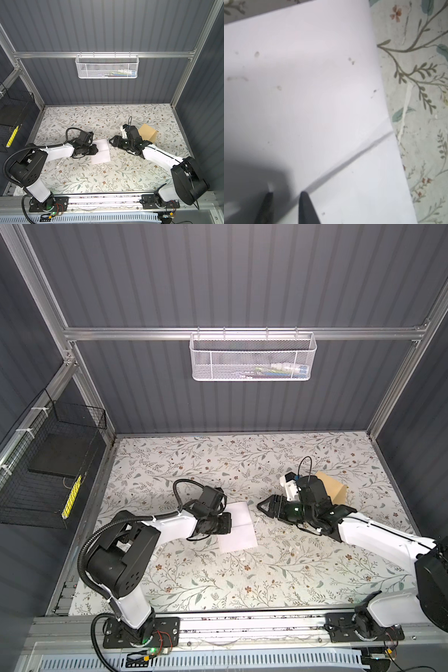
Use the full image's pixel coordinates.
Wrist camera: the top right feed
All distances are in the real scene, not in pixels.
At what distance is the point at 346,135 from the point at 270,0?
8.1 cm

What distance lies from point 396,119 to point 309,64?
0.077m

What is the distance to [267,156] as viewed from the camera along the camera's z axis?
9.1 centimetres

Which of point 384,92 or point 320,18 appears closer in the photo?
point 320,18

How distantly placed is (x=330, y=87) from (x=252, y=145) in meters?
0.051

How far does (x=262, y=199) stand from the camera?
0.093 metres

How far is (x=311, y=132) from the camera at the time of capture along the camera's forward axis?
10.5 centimetres

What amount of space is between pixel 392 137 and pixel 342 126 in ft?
0.146

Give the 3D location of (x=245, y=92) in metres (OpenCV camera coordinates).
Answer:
(-0.041, -0.008, 0.081)

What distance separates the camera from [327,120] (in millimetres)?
111

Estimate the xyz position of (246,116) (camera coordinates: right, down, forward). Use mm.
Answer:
(-41, 2, 82)

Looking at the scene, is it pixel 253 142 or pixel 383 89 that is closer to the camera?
pixel 253 142

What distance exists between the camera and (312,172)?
0.109 m

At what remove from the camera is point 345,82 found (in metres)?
0.116

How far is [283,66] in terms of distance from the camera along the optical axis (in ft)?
0.297

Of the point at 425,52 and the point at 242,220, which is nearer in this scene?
the point at 242,220

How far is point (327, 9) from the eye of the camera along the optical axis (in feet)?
0.335

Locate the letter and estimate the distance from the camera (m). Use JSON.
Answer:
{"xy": [278, 99], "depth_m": 0.091}
